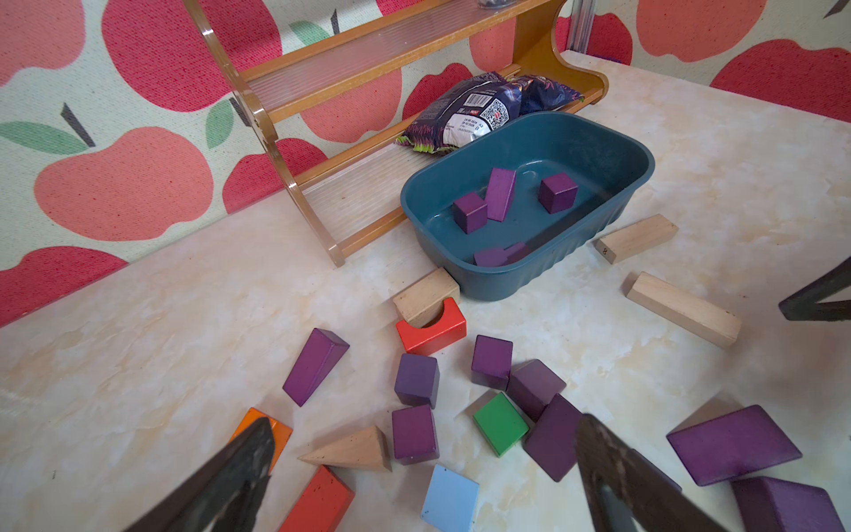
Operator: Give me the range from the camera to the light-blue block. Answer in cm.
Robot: 18.6 centimetres.
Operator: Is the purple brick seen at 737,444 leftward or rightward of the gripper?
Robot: Right.
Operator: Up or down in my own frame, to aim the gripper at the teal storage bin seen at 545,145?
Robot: Up.
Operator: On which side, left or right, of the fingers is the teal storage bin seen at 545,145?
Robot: Right.
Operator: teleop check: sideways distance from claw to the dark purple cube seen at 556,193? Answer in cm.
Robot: 15.3 centimetres right.
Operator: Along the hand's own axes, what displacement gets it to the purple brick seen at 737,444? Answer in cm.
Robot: 20.7 centimetres right; 10.1 centimetres down; 6.0 centimetres forward.
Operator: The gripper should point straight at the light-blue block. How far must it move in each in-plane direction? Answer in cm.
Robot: 2.1 centimetres right; 11.8 centimetres down.
